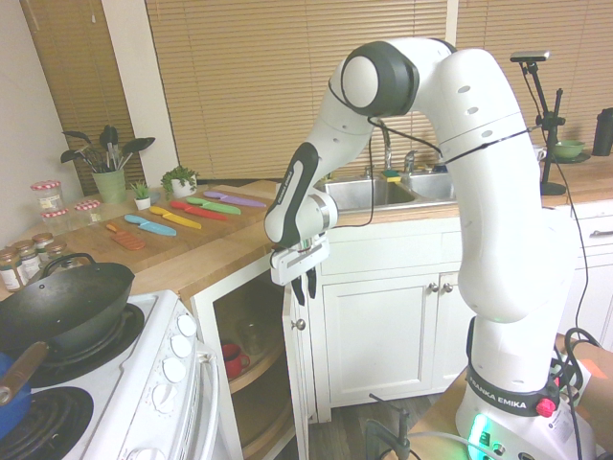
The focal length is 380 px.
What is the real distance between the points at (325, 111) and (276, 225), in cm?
26.2
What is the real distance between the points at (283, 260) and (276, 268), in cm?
2.9
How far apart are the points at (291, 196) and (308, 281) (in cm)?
35.6
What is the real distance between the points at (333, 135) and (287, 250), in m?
0.371
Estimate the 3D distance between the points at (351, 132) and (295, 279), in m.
0.452
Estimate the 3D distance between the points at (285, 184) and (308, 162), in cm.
8.1
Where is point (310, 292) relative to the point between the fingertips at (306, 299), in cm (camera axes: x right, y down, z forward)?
1.1, -1.9, 0.1
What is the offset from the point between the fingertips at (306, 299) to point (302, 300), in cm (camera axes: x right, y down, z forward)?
-1.3, -0.2, -2.3
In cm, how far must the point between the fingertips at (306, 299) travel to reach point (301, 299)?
2.8
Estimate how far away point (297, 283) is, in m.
1.010
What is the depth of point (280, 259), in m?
0.939
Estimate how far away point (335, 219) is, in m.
0.887
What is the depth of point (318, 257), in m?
1.046
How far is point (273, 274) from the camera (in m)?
0.956
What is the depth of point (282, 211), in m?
0.798
